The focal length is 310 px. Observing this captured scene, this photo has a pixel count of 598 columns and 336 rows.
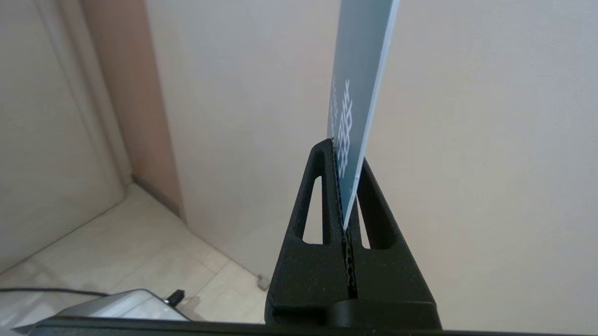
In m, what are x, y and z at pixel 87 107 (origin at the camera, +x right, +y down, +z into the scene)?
(-0.579, -0.167, 0.864)

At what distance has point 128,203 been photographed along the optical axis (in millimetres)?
1035

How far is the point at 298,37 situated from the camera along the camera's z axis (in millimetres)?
432

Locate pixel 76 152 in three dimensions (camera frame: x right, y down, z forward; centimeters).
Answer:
(-61.8, -4.2, 87.6)

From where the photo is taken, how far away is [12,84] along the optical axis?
0.701 meters

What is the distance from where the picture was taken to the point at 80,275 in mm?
850

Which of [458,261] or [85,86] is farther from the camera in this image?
[85,86]

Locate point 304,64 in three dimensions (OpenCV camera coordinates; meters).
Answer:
(0.007, -0.147, 0.448)

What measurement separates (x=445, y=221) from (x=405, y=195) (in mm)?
66

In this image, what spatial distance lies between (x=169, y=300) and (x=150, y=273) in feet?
0.881

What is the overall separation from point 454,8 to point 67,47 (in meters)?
0.861

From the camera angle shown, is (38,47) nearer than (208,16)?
No

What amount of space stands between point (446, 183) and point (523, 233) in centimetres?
11.1

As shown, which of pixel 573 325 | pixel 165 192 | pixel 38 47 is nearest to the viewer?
pixel 573 325

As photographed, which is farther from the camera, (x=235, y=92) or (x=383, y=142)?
(x=235, y=92)

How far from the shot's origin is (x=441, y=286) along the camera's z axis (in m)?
0.520

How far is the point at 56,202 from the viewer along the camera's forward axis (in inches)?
34.80

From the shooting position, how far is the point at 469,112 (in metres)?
0.353

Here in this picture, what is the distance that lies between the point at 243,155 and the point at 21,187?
60.5 cm

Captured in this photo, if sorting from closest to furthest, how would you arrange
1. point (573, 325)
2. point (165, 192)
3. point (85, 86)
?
1. point (573, 325)
2. point (85, 86)
3. point (165, 192)

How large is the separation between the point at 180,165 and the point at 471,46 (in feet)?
2.414

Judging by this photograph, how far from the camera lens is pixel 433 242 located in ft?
1.582

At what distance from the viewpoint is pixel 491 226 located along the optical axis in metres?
0.412
